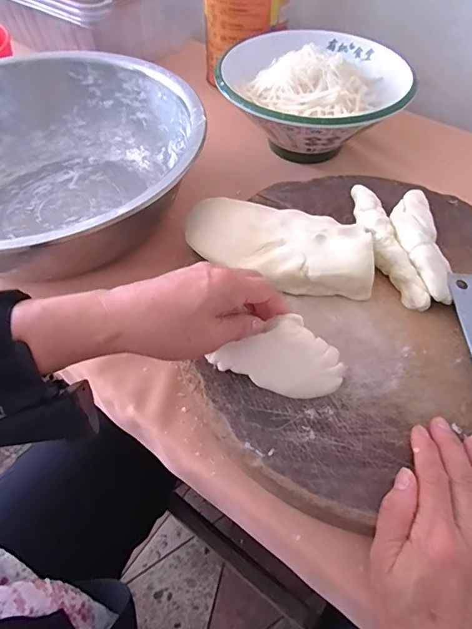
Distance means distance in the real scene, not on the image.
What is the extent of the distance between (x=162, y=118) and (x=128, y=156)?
78mm

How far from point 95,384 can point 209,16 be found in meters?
0.550

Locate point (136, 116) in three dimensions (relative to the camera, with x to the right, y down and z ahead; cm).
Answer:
(-12.9, -25.7, 54.7)

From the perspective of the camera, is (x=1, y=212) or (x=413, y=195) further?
(x=1, y=212)

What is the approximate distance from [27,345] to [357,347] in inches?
9.56

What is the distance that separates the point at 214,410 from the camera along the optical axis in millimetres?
317

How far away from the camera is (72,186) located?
0.537 meters

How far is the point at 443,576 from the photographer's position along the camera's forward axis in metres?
0.232

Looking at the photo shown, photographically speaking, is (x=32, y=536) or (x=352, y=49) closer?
(x=32, y=536)

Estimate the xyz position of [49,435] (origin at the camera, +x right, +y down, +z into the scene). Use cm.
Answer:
(-12.5, 8.1, 28.3)

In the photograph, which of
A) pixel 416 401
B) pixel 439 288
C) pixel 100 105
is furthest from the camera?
pixel 100 105

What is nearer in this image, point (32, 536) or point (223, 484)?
point (223, 484)

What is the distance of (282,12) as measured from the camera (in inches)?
23.68

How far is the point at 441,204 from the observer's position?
0.448 m

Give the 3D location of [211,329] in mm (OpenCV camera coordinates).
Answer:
(-16, 9, 273)

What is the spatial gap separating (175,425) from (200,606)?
2.361 feet

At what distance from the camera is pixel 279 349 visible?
0.314 m

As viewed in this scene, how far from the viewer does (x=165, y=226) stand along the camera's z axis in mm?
505

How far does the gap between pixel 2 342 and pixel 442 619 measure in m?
0.290

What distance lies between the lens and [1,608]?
292 millimetres

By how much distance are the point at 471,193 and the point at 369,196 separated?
0.233 meters

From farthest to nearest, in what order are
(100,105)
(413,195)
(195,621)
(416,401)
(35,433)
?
(195,621), (100,105), (413,195), (416,401), (35,433)

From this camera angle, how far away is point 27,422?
10.90 inches
